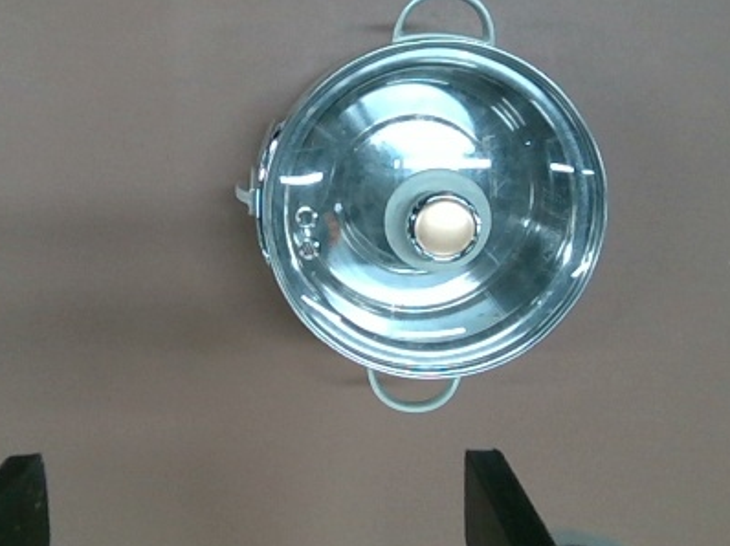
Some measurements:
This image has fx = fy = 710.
In the pointing direction, the distance still to close between the jaws and the pot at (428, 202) is 290 millimetres.
For the fingers to line up with the pot, the hand should shift 92 millimetres right.
From the hand camera's perspective, the pot is offset from the gripper centerline by 29 millimetres up.
